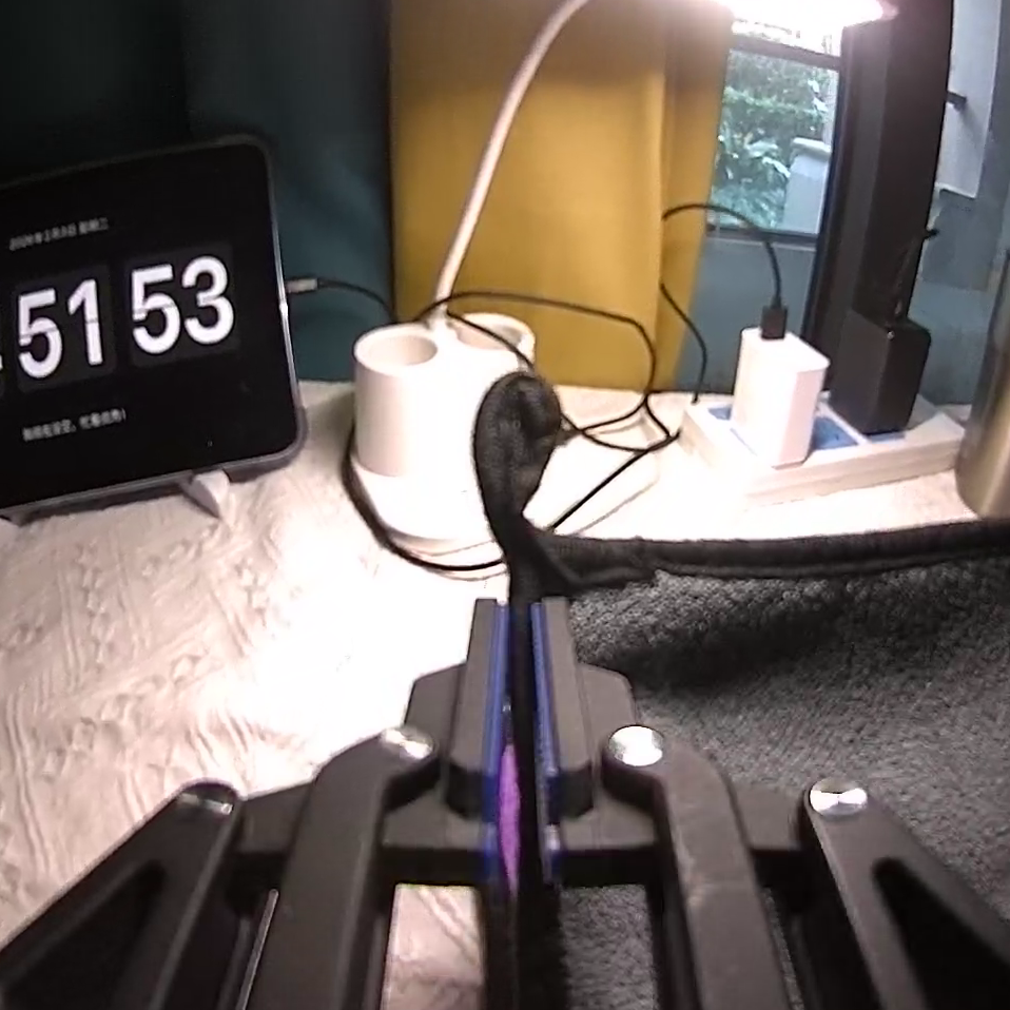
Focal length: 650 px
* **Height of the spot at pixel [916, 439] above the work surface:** 2.4cm
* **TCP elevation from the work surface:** 9.5cm
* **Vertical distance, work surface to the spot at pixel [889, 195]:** 14.5cm
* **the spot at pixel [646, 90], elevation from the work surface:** 19.3cm
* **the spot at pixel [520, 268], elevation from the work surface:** 9.6cm
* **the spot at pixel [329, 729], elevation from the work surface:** 0.0cm
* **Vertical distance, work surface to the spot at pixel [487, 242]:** 11.1cm
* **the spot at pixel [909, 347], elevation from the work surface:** 8.2cm
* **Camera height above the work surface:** 19.7cm
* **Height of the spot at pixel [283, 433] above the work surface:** 2.2cm
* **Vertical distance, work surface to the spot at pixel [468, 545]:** 0.0cm
